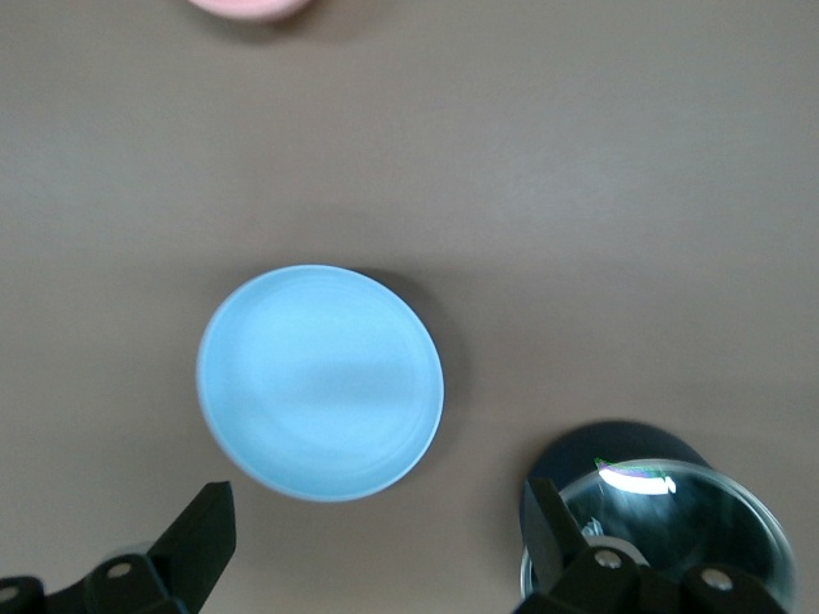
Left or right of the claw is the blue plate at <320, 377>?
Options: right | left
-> left
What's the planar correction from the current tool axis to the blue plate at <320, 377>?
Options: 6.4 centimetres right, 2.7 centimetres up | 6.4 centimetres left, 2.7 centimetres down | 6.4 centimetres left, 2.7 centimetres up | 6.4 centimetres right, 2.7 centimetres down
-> 6.4 centimetres left, 2.7 centimetres down
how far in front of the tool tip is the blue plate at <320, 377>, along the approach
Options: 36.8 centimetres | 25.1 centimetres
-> 25.1 centimetres
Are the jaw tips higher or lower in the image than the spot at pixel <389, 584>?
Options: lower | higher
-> higher
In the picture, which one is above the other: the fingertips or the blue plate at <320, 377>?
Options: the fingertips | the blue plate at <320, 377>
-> the blue plate at <320, 377>
